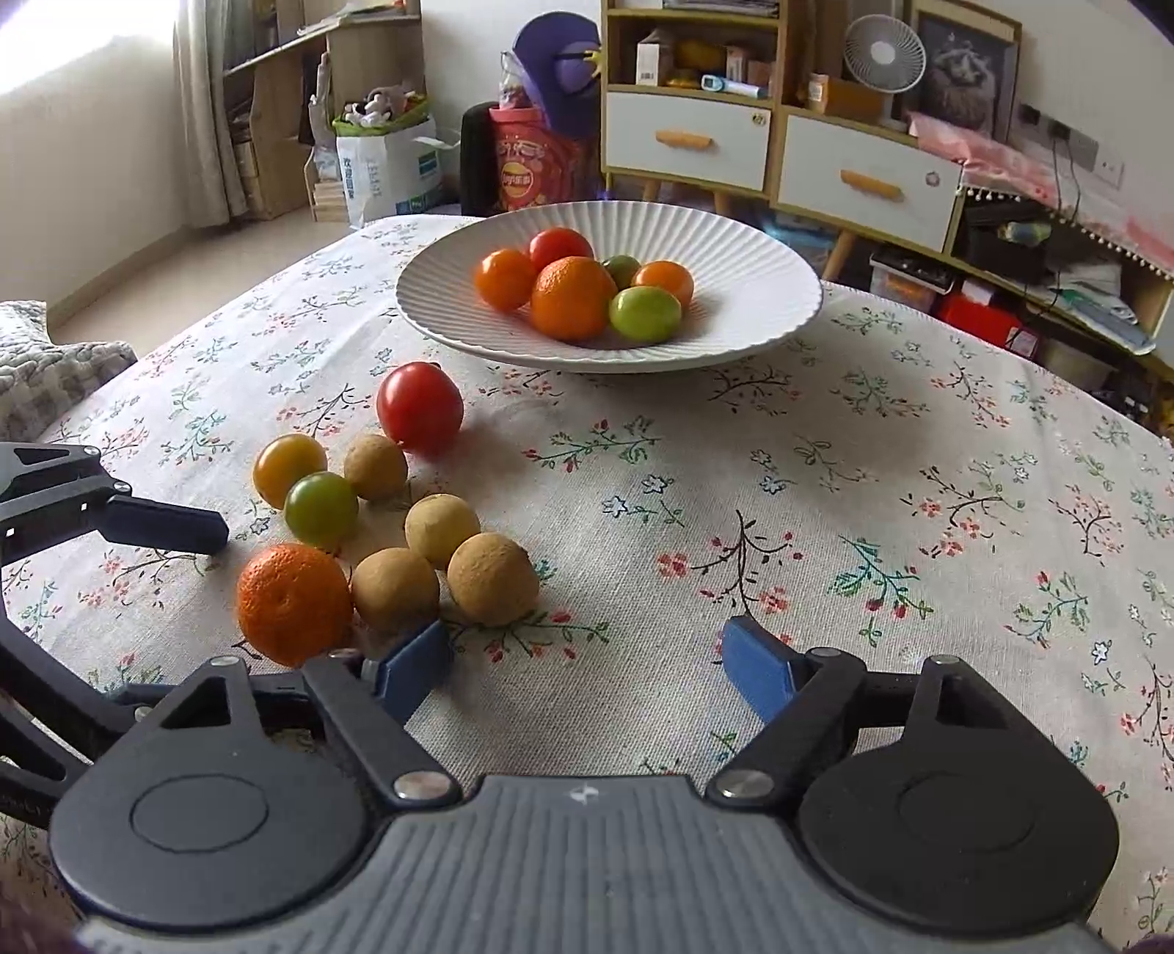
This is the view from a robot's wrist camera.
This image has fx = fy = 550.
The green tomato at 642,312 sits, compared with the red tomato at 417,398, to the right in the photo.
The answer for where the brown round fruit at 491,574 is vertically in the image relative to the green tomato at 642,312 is down.
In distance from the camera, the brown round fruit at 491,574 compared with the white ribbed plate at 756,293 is closer.
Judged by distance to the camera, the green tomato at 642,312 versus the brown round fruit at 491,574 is farther.
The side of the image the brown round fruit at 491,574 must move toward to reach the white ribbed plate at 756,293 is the right.
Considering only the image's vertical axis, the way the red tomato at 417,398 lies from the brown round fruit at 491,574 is up.
